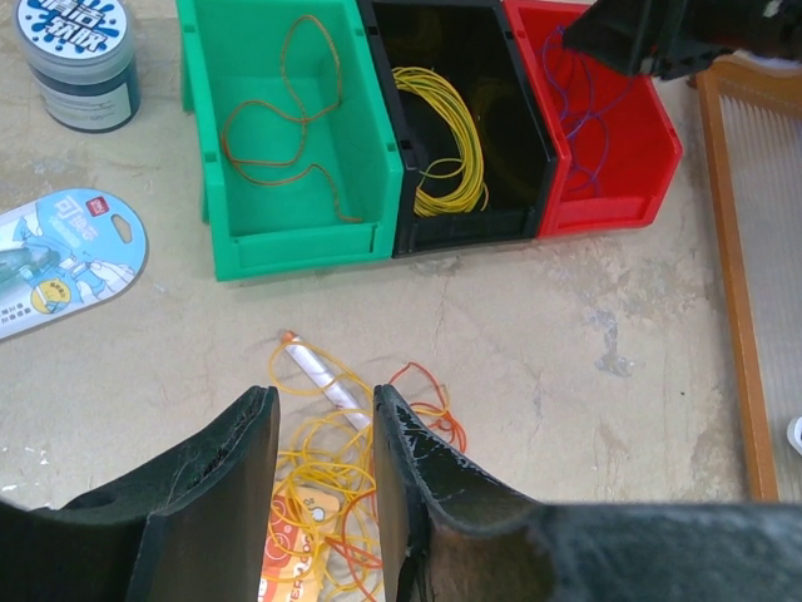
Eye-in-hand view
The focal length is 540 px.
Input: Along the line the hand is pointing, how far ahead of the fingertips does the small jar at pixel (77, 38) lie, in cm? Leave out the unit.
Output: 24.6
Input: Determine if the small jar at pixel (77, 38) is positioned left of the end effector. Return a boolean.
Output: true
